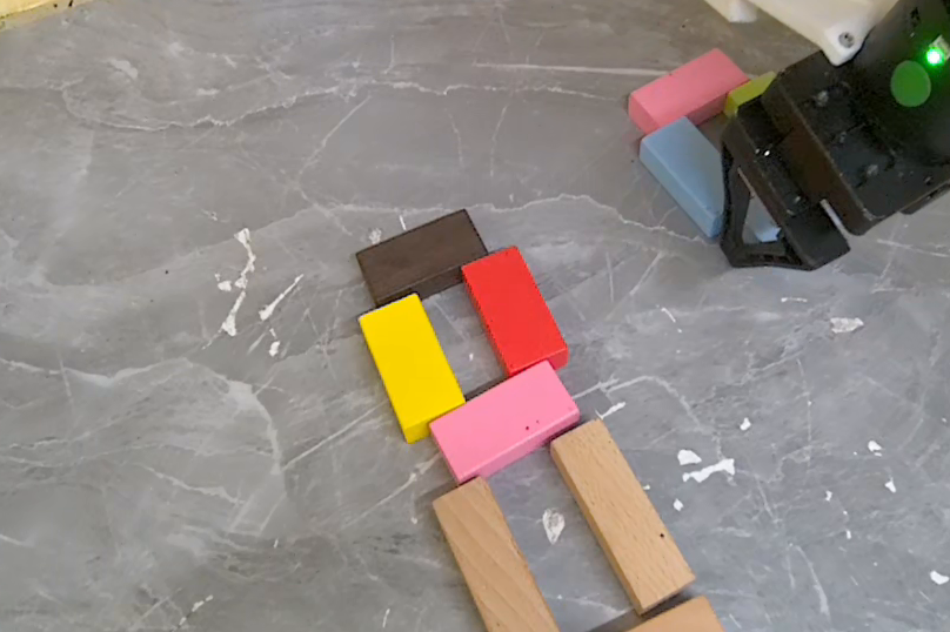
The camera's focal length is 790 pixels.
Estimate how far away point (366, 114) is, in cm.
44.7
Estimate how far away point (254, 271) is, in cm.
40.1
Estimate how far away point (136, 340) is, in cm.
38.5
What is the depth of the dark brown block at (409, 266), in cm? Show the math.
Actual size ≈ 5.9 cm
Edge pixels: (366, 284), (480, 238)
Size in pixels = √((480 − 366)² + (284 − 238)²) = 123 px
Distance from the camera = focal length × actual size / size in pixels = 790 × 5.9 / 123 = 37.9 cm
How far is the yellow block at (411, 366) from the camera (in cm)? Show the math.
Actual size ≈ 5.7 cm
Edge pixels: (385, 305), (434, 418)
Size in pixels = √((434 − 385)² + (418 − 305)²) = 123 px
Distance from the camera = focal length × actual size / size in pixels = 790 × 5.7 / 123 = 36.6 cm
